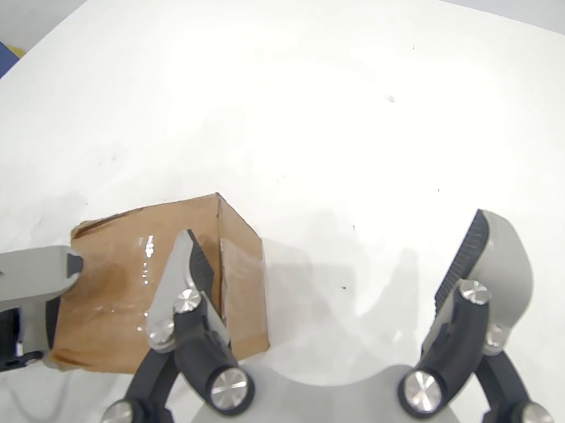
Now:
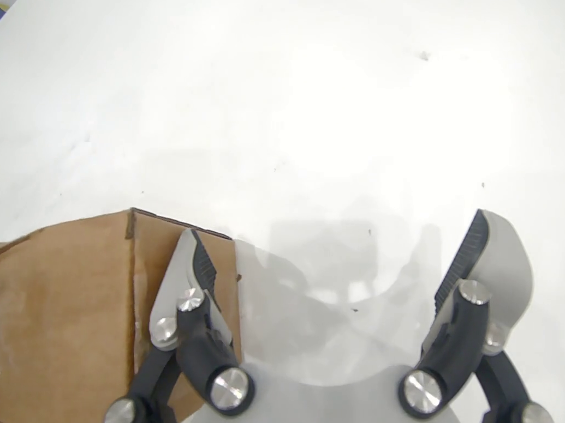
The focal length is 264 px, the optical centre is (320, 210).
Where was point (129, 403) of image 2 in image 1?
on the gripper
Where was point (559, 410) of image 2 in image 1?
hidden
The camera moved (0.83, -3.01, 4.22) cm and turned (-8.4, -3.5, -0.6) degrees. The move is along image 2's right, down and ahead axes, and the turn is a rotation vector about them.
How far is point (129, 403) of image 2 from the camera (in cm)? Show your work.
Same point in image 1: it moves with the camera, so can't triangulate
Estimated depth ~ 6.1 cm
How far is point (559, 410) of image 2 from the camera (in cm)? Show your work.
Same point in image 1: hidden, so can't triangulate
Estimated depth ~ 12.8 cm
